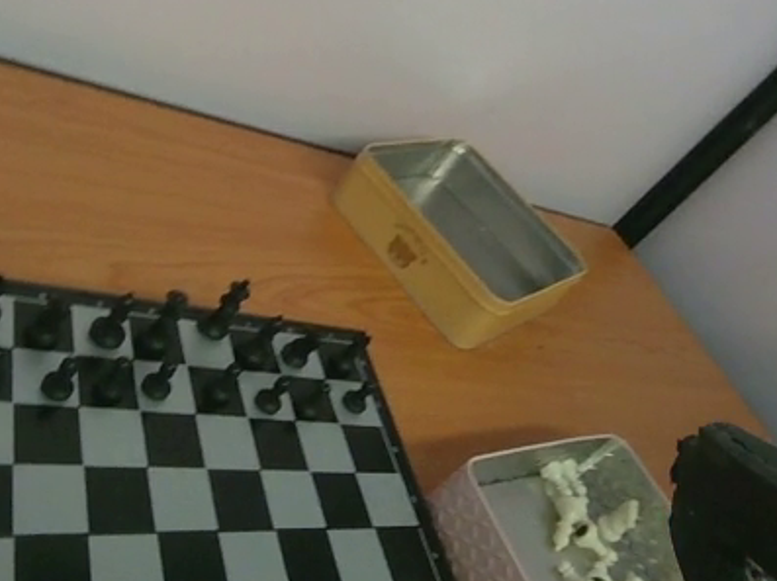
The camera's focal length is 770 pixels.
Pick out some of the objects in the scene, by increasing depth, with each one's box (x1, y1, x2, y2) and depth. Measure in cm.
black chess piece: [41, 356, 78, 403], 36.7 cm
black chess piece: [92, 356, 133, 407], 38.4 cm
black chess piece: [23, 297, 67, 350], 38.4 cm
black chess piece: [141, 360, 178, 401], 39.6 cm
black chess piece: [88, 293, 135, 350], 40.5 cm
black chess piece: [202, 364, 241, 413], 41.8 cm
black chess piece: [135, 290, 188, 360], 41.9 cm
black chess piece: [254, 376, 292, 417], 42.9 cm
black chess piece: [292, 381, 331, 421], 44.4 cm
black chess piece: [198, 280, 251, 340], 44.9 cm
black chess piece: [235, 317, 284, 372], 44.9 cm
black chess piece: [341, 383, 372, 415], 46.6 cm
black chess piece: [280, 335, 319, 370], 46.7 cm
black chess piece: [323, 342, 364, 380], 49.0 cm
white chess piece: [597, 499, 640, 544], 51.2 cm
yellow metal tin: [335, 139, 585, 348], 72.9 cm

